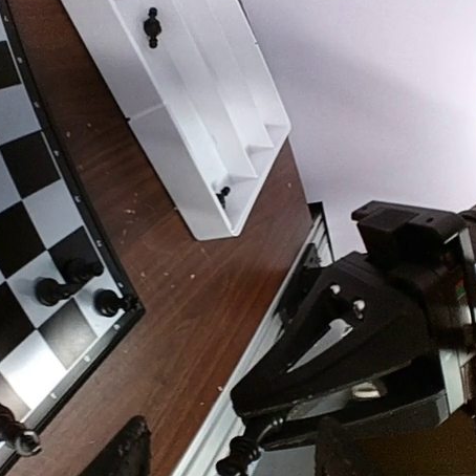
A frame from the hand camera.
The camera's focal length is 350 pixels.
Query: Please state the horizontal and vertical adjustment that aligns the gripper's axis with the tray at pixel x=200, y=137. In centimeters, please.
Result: Left by 3.5 centimeters, then up by 5.0 centimeters.
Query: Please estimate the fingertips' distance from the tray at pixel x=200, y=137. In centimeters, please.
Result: Approximately 31.5 centimeters.
